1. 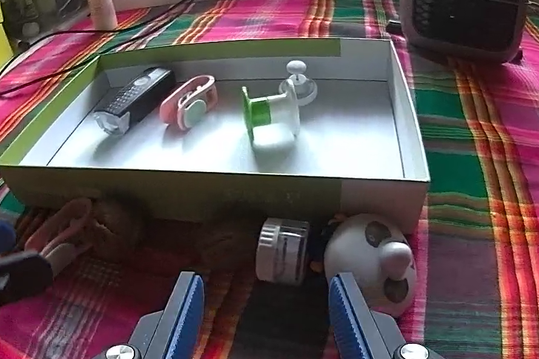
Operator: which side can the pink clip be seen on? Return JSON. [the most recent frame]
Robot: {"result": "left"}
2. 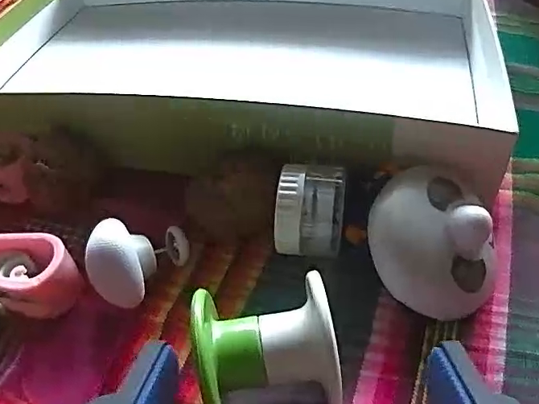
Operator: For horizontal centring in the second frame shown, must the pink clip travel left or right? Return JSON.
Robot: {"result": "right"}
